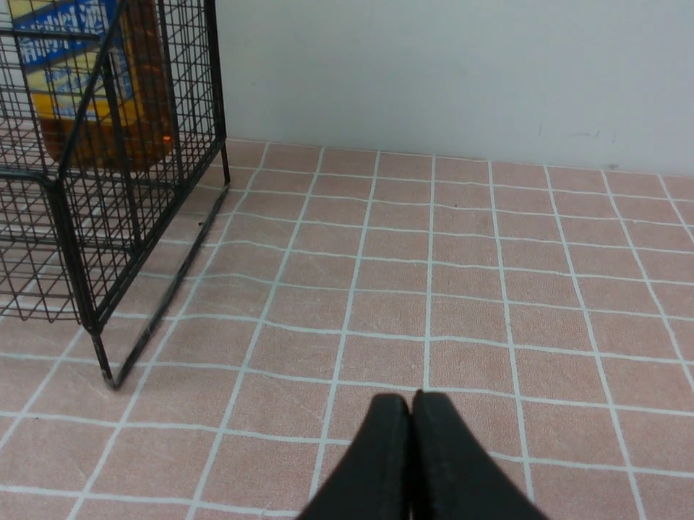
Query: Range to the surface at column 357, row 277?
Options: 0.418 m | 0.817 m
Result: 0.418 m
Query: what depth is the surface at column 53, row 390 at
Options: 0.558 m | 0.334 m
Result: 0.334 m
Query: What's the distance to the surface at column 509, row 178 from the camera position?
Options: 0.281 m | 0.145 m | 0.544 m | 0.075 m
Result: 0.544 m
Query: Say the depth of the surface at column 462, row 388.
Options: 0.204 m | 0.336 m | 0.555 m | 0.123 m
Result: 0.336 m
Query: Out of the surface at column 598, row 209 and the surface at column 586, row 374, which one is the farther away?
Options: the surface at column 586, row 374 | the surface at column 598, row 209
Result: the surface at column 598, row 209
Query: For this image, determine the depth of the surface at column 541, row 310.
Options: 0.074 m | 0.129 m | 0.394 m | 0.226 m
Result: 0.394 m
